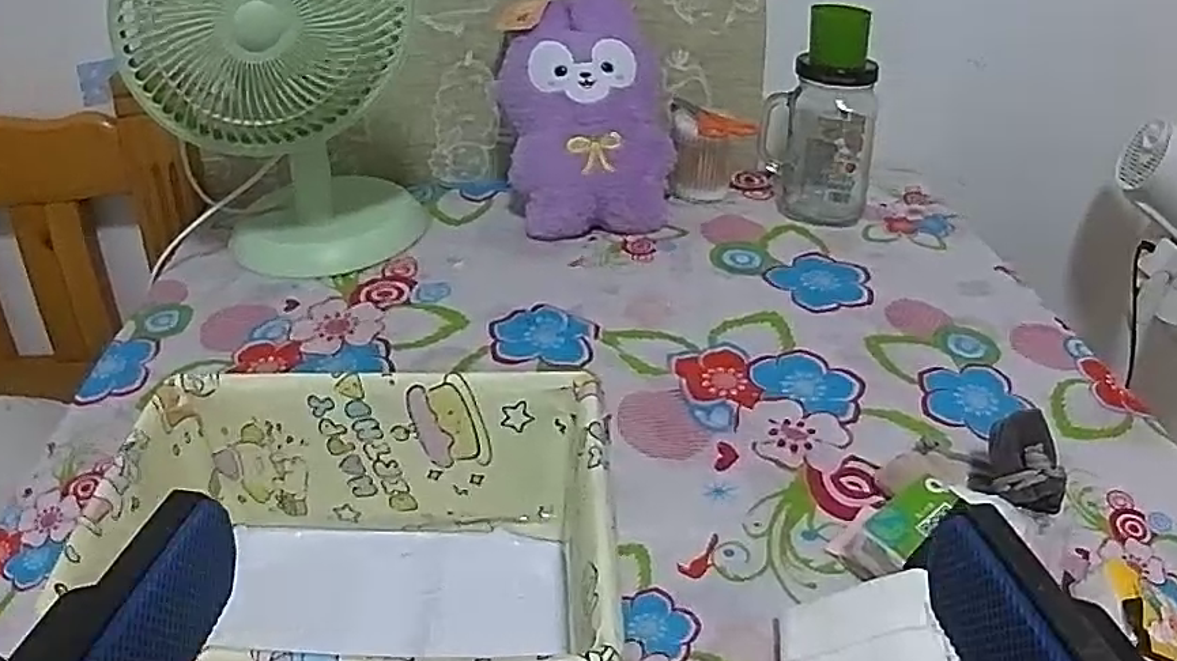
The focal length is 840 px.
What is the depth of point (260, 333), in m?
0.569
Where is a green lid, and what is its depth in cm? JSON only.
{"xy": [838, 29], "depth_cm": 65.4}
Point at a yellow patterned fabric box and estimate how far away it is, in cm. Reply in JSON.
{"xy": [505, 446], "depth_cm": 36.2}
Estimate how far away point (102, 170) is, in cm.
73.6
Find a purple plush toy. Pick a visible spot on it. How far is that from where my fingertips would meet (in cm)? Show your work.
Where the fingertips would meet: at (576, 476), depth ≈ 13.1 cm
Purple plush toy: at (581, 78), depth ≈ 69.1 cm
Forward = object depth − fingertip depth = 69.1 − 13.1 = 56.0 cm
Right of the fingertips ≈ 0.3 cm
Down from the fingertips ≈ -18.6 cm
Total distance = √(forward² + right² + down²) = √(56.0² + 0.3² + (-18.6)²) = 59.0 cm
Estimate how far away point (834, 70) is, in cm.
66.7
